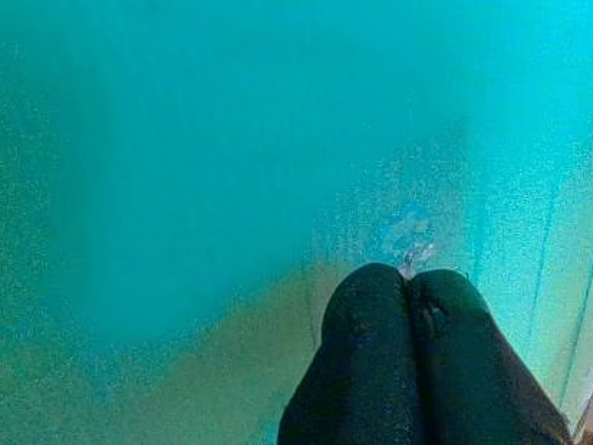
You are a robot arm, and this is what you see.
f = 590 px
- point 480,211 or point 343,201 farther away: point 480,211
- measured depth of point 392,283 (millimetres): 92
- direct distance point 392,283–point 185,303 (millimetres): 33
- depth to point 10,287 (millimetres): 76
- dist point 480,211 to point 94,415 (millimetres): 102
